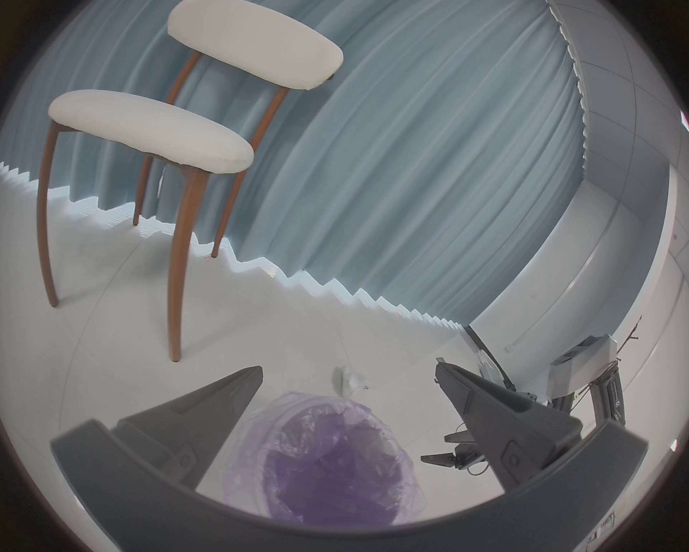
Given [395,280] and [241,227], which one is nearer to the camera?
[241,227]

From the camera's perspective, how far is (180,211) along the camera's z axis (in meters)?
0.184

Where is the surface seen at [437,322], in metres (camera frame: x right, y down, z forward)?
(0.917, 0.460, 1.707)

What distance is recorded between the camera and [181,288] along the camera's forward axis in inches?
9.23

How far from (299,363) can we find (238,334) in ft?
0.662

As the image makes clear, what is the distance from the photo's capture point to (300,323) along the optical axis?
66.8 centimetres

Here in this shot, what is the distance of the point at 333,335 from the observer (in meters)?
0.727

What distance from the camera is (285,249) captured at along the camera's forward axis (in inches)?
29.29

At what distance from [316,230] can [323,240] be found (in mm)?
140

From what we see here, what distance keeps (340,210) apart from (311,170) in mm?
203

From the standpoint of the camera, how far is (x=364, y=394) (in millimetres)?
576

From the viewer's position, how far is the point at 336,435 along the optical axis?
0.704 feet

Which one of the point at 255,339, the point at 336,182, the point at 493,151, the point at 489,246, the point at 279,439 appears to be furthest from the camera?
the point at 489,246

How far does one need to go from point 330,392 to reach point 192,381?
0.380 metres

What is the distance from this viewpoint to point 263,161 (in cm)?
55.6

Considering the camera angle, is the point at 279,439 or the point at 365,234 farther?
the point at 365,234

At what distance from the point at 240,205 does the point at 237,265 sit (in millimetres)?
234

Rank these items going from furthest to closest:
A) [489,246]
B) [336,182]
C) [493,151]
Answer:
[489,246], [493,151], [336,182]

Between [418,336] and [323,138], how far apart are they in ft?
4.065

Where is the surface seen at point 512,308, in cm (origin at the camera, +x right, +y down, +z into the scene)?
(216.7, 41.8, 188.5)

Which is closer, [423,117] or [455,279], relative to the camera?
[423,117]

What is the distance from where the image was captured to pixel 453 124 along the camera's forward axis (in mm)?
538

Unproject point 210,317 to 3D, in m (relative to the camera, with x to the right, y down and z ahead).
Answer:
(-0.380, 0.116, 0.453)
